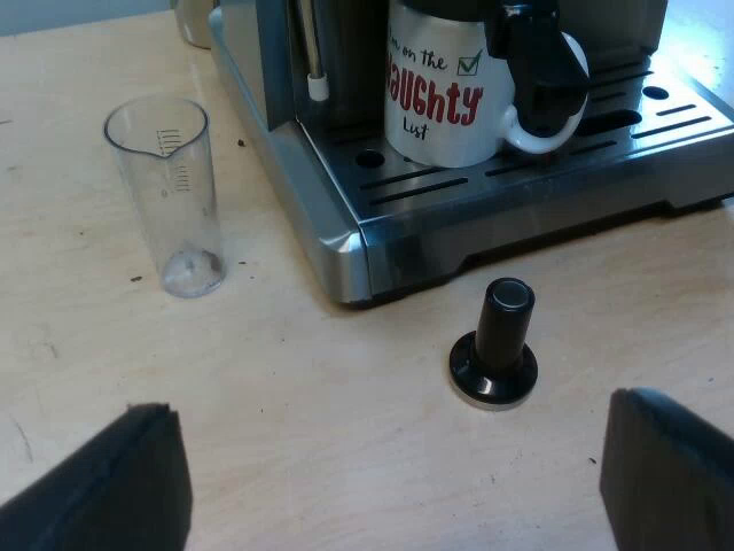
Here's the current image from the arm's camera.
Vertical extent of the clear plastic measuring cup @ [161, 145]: 11.4 cm
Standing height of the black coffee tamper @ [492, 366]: 6.9 cm
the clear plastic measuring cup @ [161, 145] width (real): 4.3 cm
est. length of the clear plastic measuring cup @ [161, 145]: 11.9 cm
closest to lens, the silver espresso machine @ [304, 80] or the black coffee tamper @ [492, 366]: The black coffee tamper
